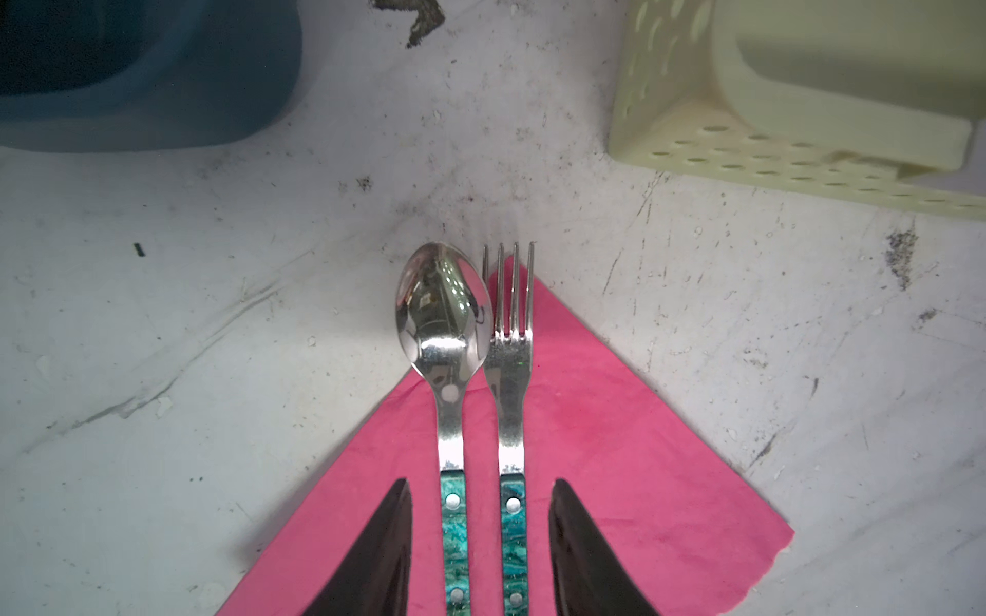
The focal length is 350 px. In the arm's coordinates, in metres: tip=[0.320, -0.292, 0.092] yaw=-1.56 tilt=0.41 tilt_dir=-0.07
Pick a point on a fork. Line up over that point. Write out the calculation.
Fork: pixel (513, 340)
Where the gripper would land: (475, 409)
Gap right in the picture ≈ 0.017 m
Gap up in the picture ≈ 0.031 m
Picture right, in the arm's axes = (cos(yaw), sin(yaw)) = (cos(-1.56), sin(-1.56)) = (0.011, -1.000)
Picture up, in the arm's axes = (-sin(yaw), cos(yaw)) = (1.000, 0.011)
Move = gap right × picture right + gap up × picture up = 0.017 × (0.011, -1.000) + 0.031 × (1.000, 0.011) = (0.031, -0.017) m
Goal = tip + move = (0.320, -0.292) + (0.031, -0.017) = (0.351, -0.309) m
Distance to move = √(0.031² + (-0.017)²) = 0.035 m
Lined up to begin with (within 0.02 m)? 0.035 ≥ 0.02, so no
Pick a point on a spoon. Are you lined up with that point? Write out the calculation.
Spoon: pixel (441, 309)
Where the gripper would land: (475, 409)
Gap right in the picture ≈ -0.015 m
Gap up in the picture ≈ 0.046 m
Picture right, in the arm's axes = (cos(yaw), sin(yaw)) = (cos(-1.56), sin(-1.56)) = (0.011, -1.000)
Picture up, in the arm's axes = (-sin(yaw), cos(yaw)) = (1.000, 0.011)
Move = gap right × picture right + gap up × picture up = -0.015 × (0.011, -1.000) + 0.046 × (1.000, 0.011) = (0.046, 0.016) m
Goal = tip + move = (0.320, -0.292) + (0.046, 0.016) = (0.366, -0.276) m
Distance to move = √(0.046² + 0.016²) = 0.049 m
Lined up (within 0.02 m)? 0.049 ≥ 0.02, so no
